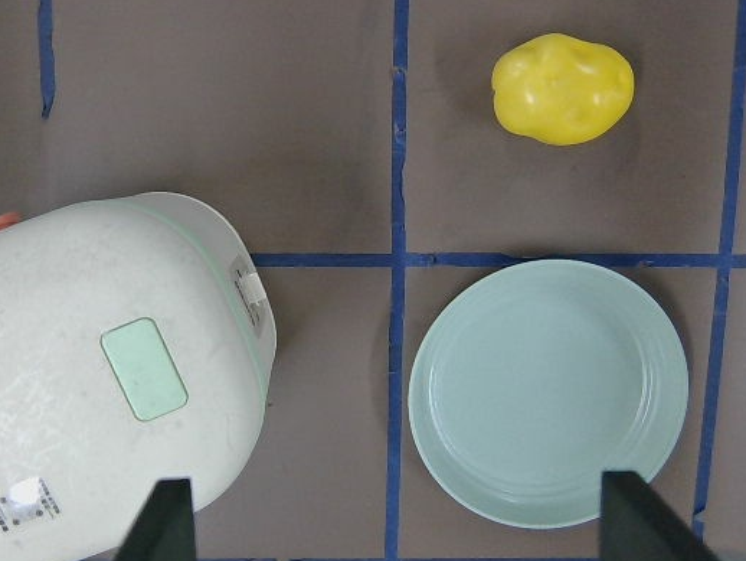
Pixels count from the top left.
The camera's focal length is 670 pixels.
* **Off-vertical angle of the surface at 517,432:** 88°
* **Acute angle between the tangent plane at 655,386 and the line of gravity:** 68°
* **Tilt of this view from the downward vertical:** 12°
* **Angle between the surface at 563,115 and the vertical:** 68°
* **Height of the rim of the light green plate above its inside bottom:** 15 millimeters
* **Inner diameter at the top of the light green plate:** 191 millimeters
